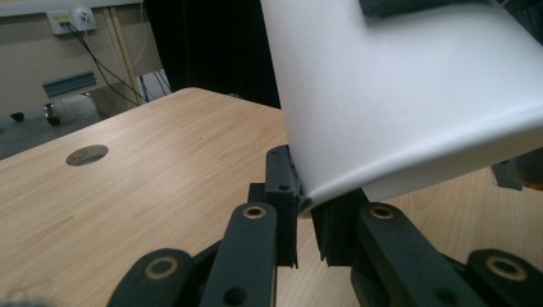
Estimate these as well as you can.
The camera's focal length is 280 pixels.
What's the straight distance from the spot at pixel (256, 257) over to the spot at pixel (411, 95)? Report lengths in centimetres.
Around 5.1 cm.
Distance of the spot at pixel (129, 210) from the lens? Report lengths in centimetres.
Its depth is about 27.8 cm.
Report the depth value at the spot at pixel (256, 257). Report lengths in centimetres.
Estimated at 5.7 cm.
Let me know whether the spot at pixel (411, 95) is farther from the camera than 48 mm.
yes
